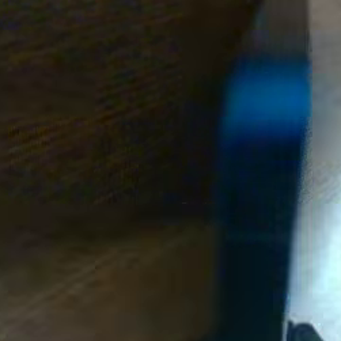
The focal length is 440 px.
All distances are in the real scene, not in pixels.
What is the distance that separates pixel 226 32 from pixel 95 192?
4.3 cm

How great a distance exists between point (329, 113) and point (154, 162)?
0.067 meters

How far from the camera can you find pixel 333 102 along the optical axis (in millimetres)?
134

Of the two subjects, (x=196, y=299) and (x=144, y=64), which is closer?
(x=144, y=64)

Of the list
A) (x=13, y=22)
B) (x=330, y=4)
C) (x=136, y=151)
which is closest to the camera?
(x=13, y=22)

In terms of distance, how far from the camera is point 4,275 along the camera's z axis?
89 millimetres

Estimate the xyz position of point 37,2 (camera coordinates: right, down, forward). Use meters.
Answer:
(-0.019, -0.025, 0.073)

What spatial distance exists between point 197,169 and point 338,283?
0.119 m

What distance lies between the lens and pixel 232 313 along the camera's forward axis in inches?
2.33

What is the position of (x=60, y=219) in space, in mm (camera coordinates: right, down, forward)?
(-20, 9, 90)

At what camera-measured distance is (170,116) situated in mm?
95

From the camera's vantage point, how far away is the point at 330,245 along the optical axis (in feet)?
0.554

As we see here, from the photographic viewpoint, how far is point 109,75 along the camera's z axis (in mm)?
84

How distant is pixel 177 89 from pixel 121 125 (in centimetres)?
1.4

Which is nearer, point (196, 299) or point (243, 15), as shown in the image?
point (243, 15)

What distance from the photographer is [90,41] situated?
3.14 inches

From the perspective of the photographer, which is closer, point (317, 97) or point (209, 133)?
point (209, 133)

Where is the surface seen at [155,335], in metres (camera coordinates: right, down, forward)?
(-0.004, 0.044, 0.120)

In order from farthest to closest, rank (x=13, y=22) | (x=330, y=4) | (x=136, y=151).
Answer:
(x=330, y=4) > (x=136, y=151) > (x=13, y=22)

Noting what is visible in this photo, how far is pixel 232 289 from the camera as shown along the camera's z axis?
0.189 ft

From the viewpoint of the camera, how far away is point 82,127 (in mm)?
85

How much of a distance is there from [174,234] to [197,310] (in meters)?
0.031

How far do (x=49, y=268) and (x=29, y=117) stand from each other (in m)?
0.031
